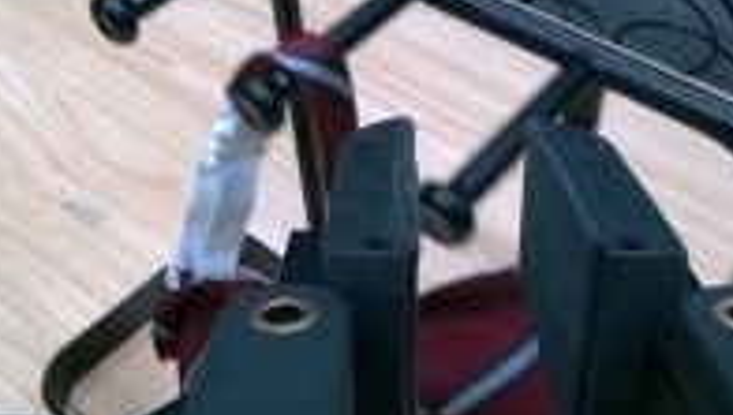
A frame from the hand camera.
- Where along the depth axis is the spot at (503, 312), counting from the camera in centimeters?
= 19.7
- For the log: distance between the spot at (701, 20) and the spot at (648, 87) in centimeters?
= 155.5
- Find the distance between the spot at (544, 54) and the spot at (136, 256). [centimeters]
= 25.5
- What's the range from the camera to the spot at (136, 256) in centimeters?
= 37.1
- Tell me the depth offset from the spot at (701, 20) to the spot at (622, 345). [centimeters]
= -146.6
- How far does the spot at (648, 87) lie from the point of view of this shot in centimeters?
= 15.3
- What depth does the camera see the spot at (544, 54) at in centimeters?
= 16.3
